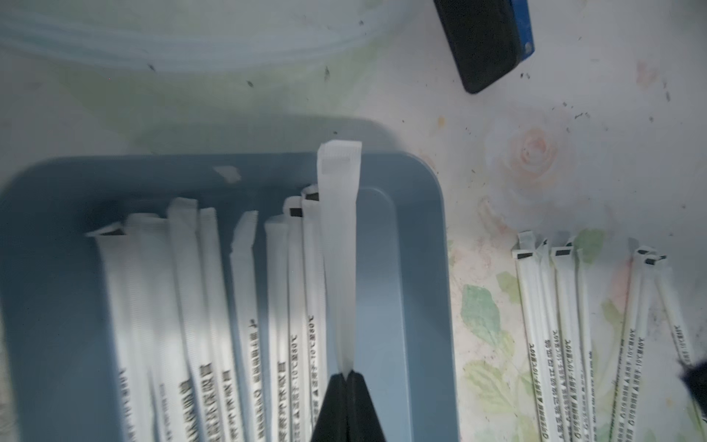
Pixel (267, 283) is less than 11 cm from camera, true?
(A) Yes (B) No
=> (B) No
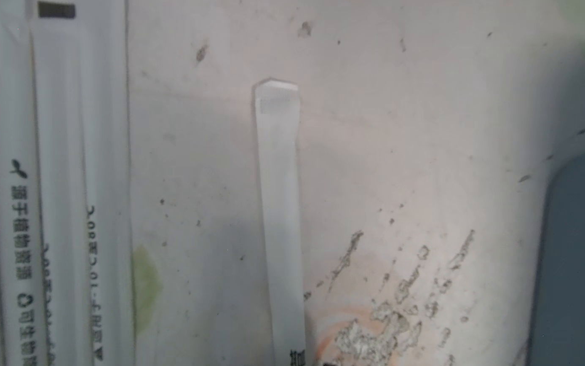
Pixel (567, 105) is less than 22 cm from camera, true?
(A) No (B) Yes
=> (B) Yes
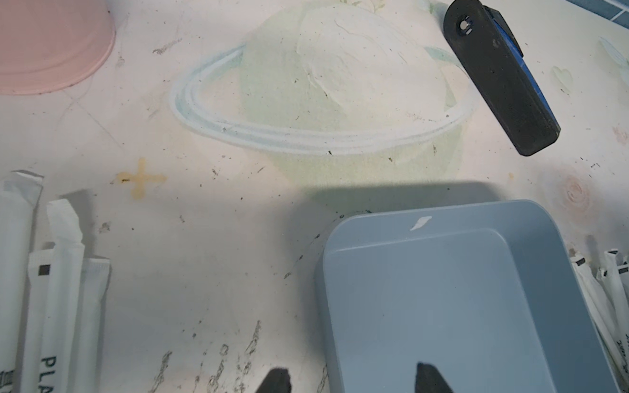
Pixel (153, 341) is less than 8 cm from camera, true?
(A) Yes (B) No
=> (B) No
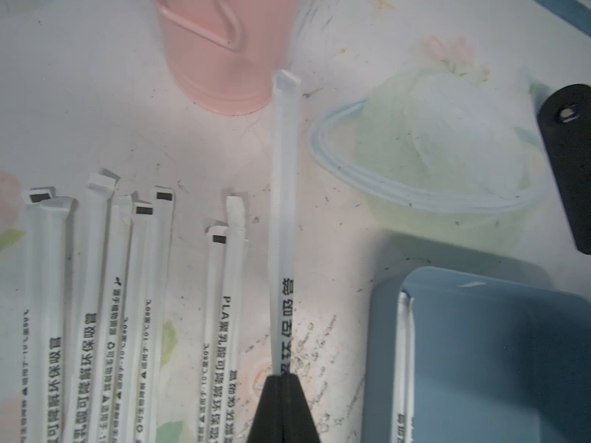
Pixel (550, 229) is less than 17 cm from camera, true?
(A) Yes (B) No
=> (B) No
